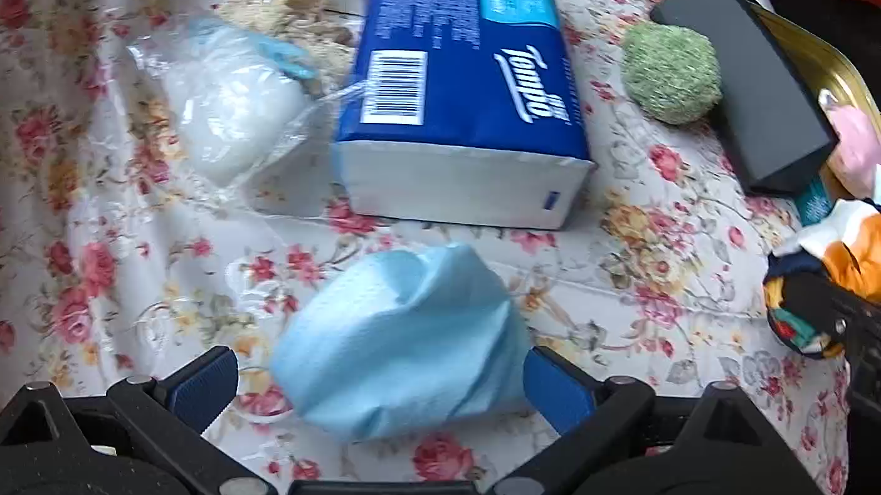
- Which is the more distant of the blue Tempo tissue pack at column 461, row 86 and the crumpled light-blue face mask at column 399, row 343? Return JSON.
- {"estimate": "blue Tempo tissue pack"}
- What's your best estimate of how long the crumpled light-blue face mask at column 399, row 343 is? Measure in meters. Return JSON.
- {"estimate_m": 0.081}
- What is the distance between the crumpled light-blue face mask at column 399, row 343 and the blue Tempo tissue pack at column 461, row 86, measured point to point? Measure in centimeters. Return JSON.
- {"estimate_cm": 9.5}
